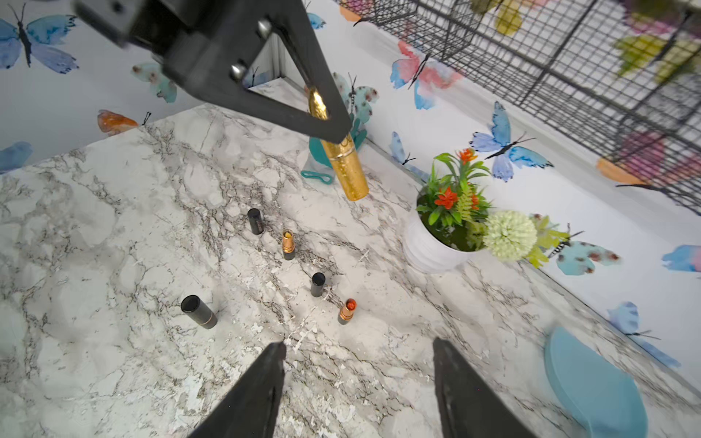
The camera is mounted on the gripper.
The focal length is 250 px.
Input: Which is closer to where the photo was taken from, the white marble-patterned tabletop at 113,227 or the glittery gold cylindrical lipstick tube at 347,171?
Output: the glittery gold cylindrical lipstick tube
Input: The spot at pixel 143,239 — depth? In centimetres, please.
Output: 38.6 cm
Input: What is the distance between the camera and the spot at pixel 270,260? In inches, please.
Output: 16.0 in
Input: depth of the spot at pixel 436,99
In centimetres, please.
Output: 49.4 cm
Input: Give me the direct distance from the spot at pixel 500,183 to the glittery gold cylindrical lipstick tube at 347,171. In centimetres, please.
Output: 45.2 cm
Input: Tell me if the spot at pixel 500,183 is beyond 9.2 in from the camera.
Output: yes
